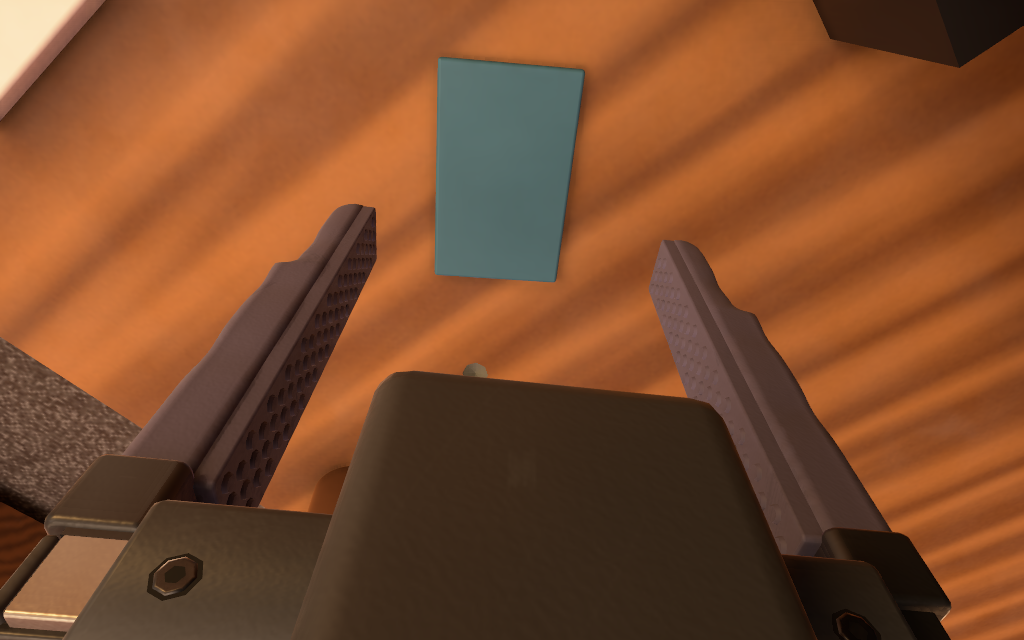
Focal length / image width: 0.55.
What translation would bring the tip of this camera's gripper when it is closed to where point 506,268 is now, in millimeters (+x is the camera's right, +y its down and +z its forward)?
(-4, -2, 89)

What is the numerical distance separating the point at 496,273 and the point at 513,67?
3.36 inches

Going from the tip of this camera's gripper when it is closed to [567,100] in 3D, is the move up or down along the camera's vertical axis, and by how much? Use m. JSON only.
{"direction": "up", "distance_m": 0.063}

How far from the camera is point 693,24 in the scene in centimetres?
20.9

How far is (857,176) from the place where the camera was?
0.241m

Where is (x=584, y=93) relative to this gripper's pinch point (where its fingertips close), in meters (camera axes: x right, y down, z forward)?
(0.026, -0.066, 0.054)

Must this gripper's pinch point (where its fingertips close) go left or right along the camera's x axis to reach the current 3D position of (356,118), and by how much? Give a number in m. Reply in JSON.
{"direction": "left", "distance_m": 0.062}

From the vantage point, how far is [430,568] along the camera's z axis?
35mm

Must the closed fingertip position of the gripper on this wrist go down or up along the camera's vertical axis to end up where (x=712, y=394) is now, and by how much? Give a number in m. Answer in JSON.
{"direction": "down", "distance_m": 0.036}

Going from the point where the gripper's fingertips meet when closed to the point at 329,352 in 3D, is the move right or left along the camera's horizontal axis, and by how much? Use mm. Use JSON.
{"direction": "left", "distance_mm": 41}

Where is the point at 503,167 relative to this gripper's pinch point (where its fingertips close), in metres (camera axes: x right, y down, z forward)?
(-0.005, -0.041, 0.065)

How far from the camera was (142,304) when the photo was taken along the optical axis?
265 mm

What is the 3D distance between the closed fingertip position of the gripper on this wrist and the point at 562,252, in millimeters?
91

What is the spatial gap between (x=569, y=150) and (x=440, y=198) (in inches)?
2.20

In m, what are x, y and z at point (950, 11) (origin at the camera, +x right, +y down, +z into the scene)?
(0.111, -0.078, 0.146)

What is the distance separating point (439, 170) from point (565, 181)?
51mm

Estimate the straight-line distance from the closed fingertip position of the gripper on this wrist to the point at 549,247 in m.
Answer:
0.086

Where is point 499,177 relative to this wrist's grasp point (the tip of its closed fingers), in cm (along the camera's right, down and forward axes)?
(-0.7, -3.7, 6.7)

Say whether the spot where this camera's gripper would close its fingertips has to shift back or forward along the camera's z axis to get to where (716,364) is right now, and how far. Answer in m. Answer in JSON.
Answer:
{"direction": "back", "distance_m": 0.050}

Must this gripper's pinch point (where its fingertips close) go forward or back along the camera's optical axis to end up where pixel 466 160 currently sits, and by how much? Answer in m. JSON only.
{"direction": "forward", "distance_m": 0.063}
